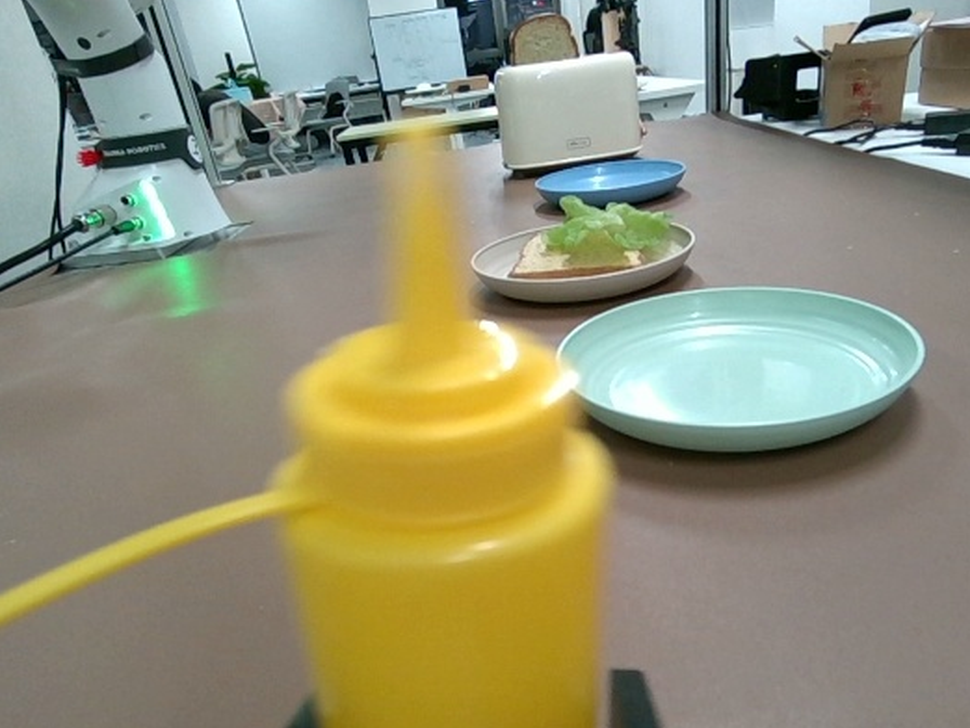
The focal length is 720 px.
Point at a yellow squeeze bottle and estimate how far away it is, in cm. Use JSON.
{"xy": [445, 543], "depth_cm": 8.6}
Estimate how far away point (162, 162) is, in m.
0.976
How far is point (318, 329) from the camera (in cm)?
60.0
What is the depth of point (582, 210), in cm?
66.3
